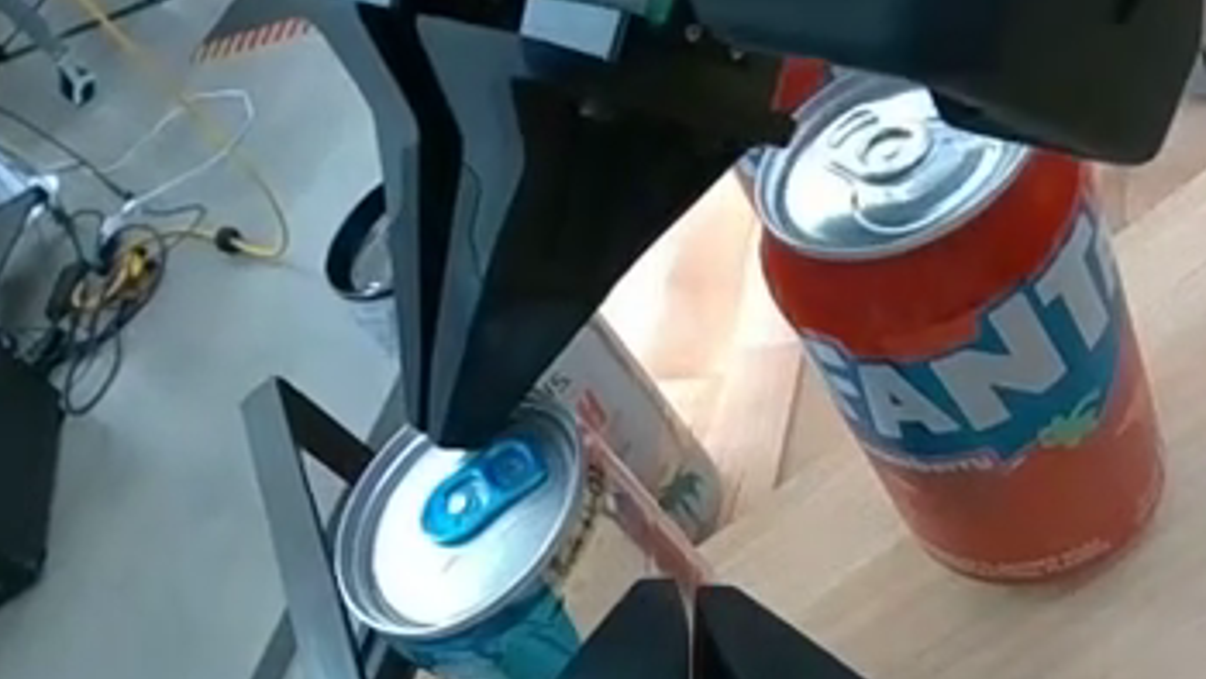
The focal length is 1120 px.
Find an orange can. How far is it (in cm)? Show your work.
Location: (938, 267)
Endpoints: (817, 370), (1119, 275)
Size in pixels = √((1119 − 817)² + (370 − 275)²) = 317 px
Real size ≈ 6.0 cm
Depth = focal length × real size ÷ size in pixels = 1120 × 6.0 ÷ 317 = 21.2 cm
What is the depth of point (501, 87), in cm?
16.0
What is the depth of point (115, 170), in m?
3.279
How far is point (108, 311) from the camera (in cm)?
272.3
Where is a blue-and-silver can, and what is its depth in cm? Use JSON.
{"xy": [501, 539], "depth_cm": 18.6}
